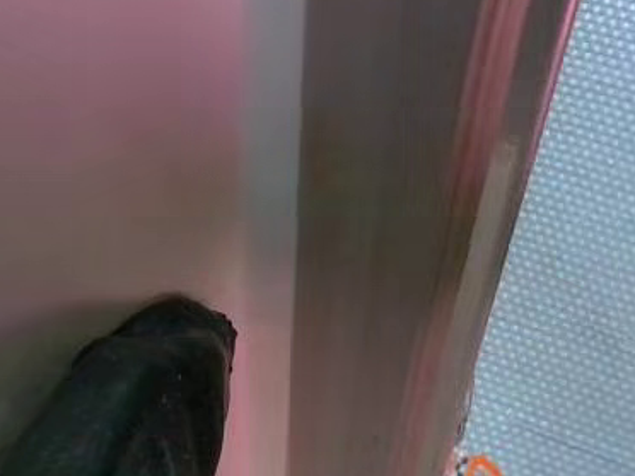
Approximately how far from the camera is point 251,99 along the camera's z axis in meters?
0.095

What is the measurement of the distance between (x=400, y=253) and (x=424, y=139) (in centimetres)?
2.0

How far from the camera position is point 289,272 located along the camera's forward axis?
4.54 inches

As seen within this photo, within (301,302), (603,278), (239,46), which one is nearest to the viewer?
(239,46)

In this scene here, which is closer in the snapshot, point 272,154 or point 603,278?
point 272,154

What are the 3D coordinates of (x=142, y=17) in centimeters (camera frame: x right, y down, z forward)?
(-1.9, -2.4, 8.0)

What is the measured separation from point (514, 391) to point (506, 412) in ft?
0.045

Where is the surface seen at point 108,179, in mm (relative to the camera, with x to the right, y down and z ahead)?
(-24, -7, 86)

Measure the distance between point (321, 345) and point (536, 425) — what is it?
0.323 meters

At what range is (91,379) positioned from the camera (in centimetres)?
7.4

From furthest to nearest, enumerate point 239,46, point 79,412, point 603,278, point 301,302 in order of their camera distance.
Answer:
point 603,278
point 301,302
point 239,46
point 79,412

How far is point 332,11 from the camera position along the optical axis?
91mm

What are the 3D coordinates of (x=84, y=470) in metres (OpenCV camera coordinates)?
(-0.021, 0.021, 0.063)

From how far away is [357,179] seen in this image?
10.2 cm

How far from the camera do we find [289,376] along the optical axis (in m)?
0.132

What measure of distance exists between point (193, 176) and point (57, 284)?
21mm

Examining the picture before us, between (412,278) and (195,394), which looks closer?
(195,394)

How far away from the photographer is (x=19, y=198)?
8.0 centimetres

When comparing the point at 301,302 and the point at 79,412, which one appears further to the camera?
the point at 301,302

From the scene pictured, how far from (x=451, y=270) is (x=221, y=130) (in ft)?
0.132

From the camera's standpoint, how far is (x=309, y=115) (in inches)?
3.94

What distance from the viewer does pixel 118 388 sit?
0.237ft

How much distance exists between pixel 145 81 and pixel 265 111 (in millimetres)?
19
